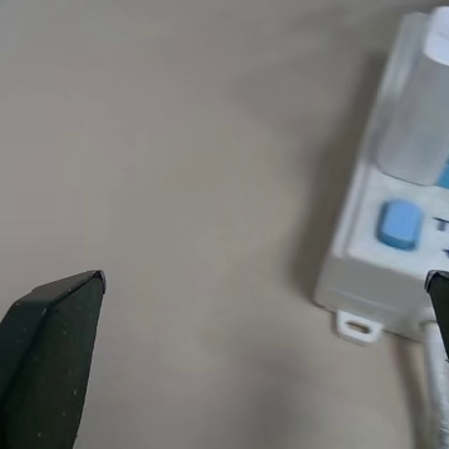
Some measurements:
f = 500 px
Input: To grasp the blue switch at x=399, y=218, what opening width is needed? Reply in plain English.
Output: The blue switch at x=399, y=218 is approximately 0.5 inches in width.
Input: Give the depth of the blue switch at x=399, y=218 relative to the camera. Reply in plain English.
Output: The blue switch at x=399, y=218 lies at roughly 6.4 inches from the camera.
